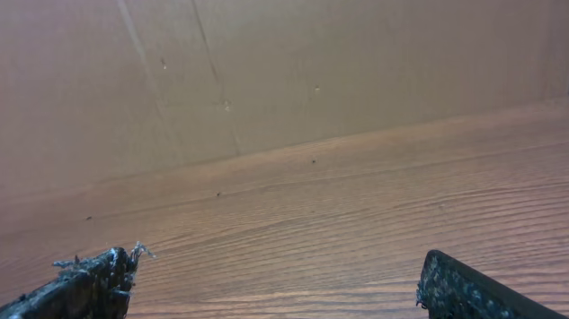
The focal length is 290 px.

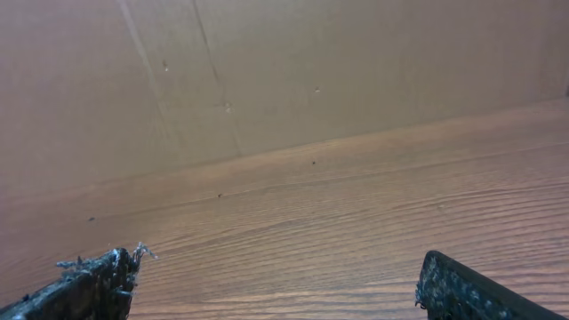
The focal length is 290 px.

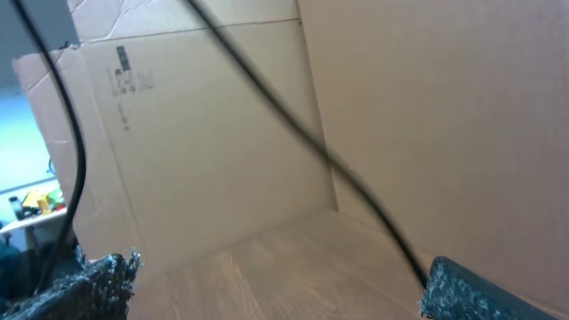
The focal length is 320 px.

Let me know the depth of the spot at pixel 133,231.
The spot at pixel 133,231 sits about 91.8 cm away.
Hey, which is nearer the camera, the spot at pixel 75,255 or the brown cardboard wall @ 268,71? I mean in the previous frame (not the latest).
the spot at pixel 75,255
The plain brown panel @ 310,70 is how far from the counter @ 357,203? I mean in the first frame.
29.2 cm or so.
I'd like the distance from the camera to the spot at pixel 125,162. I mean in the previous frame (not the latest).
Estimated at 69.5 cm.
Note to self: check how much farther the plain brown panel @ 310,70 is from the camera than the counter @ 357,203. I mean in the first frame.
Roughly 16.1 cm.
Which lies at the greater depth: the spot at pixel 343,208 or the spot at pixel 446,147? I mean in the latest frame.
The spot at pixel 343,208, it's more distant.
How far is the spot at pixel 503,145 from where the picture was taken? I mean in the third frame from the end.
Around 45.4 cm.
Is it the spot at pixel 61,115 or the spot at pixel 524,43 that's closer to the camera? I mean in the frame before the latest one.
That would be the spot at pixel 524,43.
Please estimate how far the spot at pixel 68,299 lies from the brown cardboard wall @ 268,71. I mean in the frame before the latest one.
About 55.5 cm apart.
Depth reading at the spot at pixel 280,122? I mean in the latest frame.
Maybe 106.1 cm.
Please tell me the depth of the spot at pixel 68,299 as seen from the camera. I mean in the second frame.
Roughly 6.3 cm from the viewpoint.
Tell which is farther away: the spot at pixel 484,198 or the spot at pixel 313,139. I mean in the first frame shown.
That's the spot at pixel 313,139.
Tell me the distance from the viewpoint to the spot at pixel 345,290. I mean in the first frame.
The spot at pixel 345,290 sits about 29.4 cm away.
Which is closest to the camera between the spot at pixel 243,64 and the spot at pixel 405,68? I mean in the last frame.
It looks like the spot at pixel 405,68 is nearer.
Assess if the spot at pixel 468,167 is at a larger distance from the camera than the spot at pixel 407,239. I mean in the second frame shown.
yes
